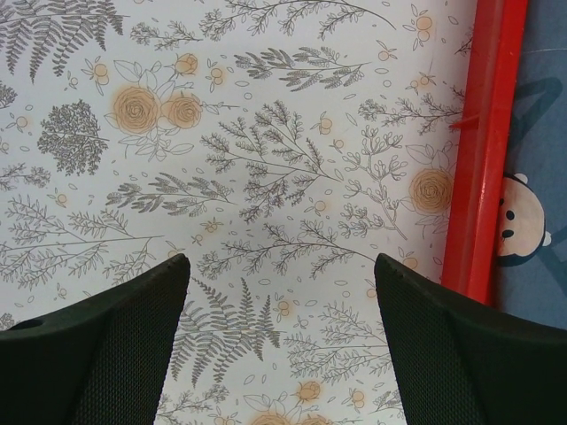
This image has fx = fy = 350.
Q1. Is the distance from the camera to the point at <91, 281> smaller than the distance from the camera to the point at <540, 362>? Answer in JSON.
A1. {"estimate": false}

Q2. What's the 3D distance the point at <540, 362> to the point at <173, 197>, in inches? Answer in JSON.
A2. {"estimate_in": 11.1}

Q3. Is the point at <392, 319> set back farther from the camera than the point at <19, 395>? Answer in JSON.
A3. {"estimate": true}

